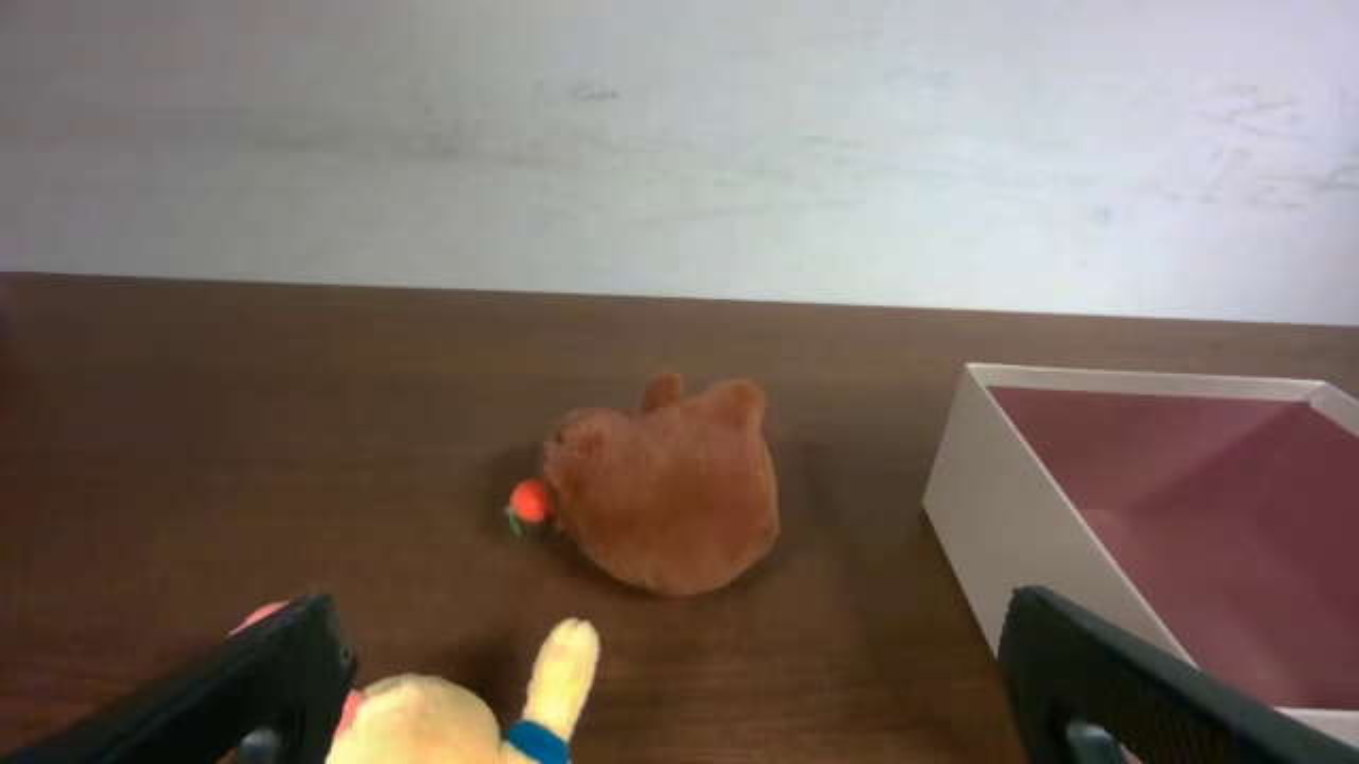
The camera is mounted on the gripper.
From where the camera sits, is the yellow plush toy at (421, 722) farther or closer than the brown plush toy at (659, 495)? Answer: closer
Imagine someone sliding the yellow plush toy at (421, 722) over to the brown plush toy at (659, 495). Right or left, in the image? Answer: right
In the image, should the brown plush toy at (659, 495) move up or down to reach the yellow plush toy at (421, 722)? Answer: down
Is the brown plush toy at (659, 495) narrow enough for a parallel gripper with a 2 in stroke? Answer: nope
